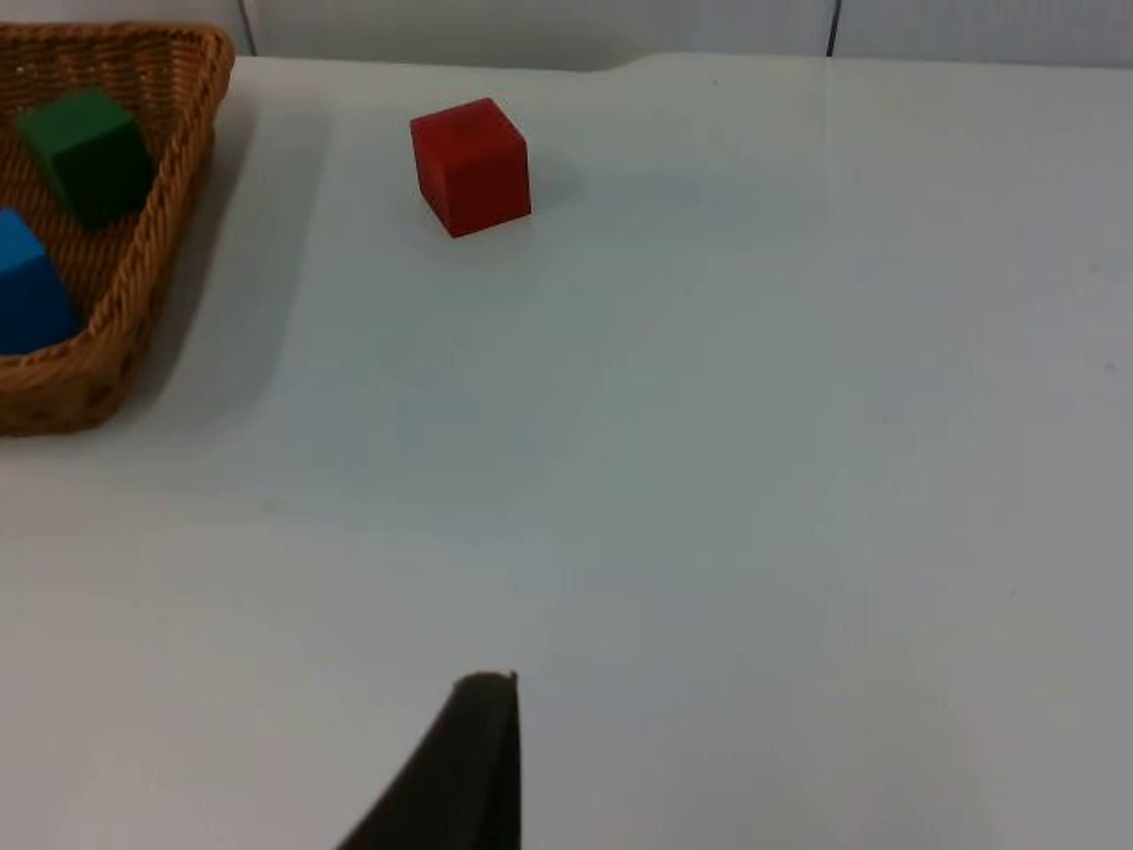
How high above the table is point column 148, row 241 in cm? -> 6.3 centimeters
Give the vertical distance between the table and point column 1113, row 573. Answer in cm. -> 0.0 centimeters
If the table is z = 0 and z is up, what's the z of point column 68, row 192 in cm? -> 3.8 centimeters
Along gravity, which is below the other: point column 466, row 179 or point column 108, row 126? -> point column 466, row 179
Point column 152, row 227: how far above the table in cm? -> 6.4 centimeters
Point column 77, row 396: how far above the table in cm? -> 3.0 centimeters
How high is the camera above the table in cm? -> 38.6 centimeters
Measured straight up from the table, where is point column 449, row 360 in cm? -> 0.0 centimeters
